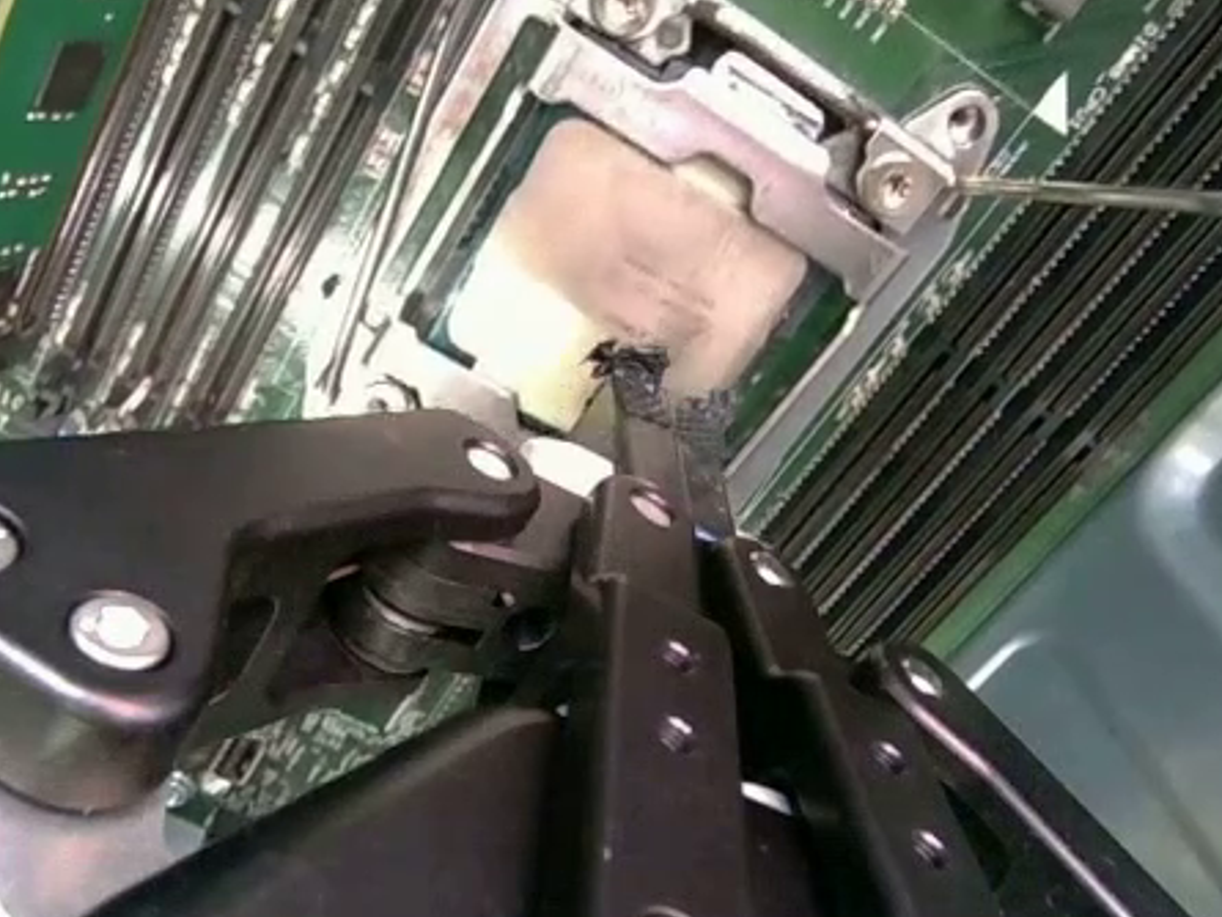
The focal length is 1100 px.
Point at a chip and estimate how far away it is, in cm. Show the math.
Location: (75, 72)
Opposite edges: (57, 114), (90, 41)
Span in the image = √((90 − 57)² + (114 − 41)²) = 80 px
Real span ≈ 1.0 cm
Depth = focal length × real span / span in the image = 1100 × 1.0 / 80 = 13.8 cm
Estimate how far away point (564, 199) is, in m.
0.15
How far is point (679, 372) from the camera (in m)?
0.17
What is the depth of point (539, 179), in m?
0.15
